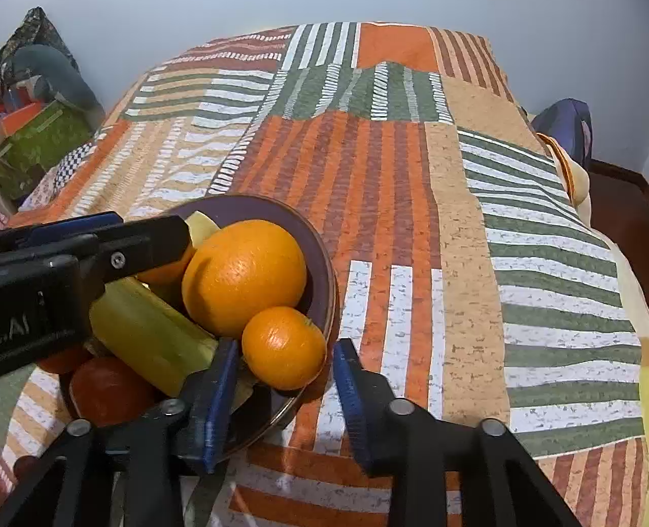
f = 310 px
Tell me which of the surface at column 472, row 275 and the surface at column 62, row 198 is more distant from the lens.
Of the surface at column 472, row 275 and the surface at column 62, row 198, the one with the larger depth is the surface at column 62, row 198.
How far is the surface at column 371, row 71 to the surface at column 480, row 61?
The estimated distance from the surface at column 480, row 61 to the surface at column 371, row 71 is 201 millimetres.
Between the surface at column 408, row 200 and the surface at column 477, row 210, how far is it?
In the real scene, the surface at column 477, row 210 and the surface at column 408, row 200 are separated by 52 millimetres, point to point.
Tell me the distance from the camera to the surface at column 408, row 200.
The surface at column 408, row 200 lies at roughly 216 millimetres from the camera.
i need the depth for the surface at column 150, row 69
The picture puts the surface at column 150, row 69 at a depth of 371 millimetres.
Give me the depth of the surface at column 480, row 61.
By my estimate, the surface at column 480, row 61 is 361 millimetres from the camera.
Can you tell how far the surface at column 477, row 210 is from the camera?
The picture puts the surface at column 477, row 210 at a depth of 202 millimetres.
